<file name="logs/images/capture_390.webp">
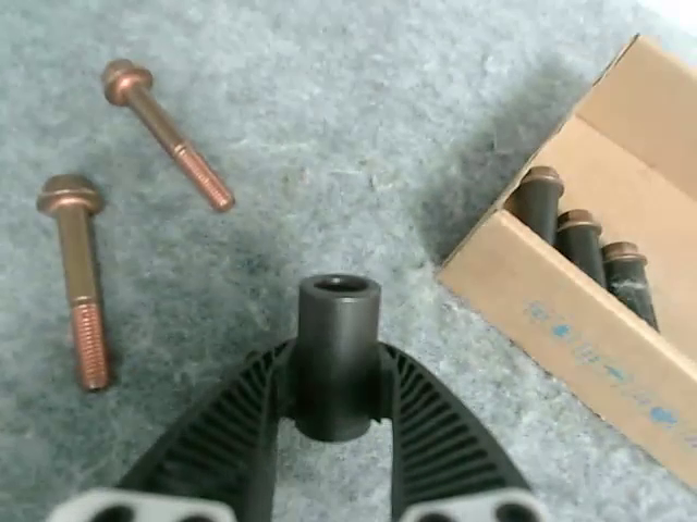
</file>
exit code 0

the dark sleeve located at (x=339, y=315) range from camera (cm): 11.0
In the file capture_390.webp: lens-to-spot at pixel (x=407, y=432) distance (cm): 9.5
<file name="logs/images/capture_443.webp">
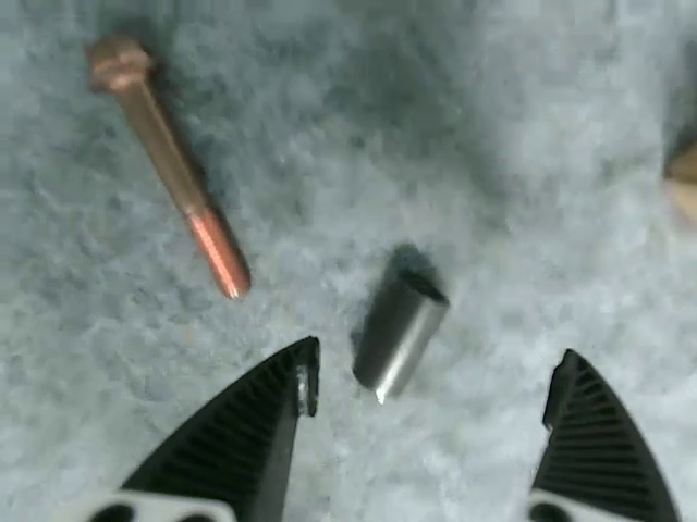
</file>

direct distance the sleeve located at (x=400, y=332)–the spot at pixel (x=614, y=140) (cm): 8.1
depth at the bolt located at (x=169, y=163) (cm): 13.2
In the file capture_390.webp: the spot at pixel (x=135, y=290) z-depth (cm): 16.7
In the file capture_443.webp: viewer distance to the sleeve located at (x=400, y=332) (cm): 14.3
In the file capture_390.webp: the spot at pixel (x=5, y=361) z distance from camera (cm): 14.9
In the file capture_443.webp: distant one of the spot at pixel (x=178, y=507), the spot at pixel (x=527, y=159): spot at pixel (x=527, y=159)
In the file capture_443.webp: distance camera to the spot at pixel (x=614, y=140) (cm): 13.8
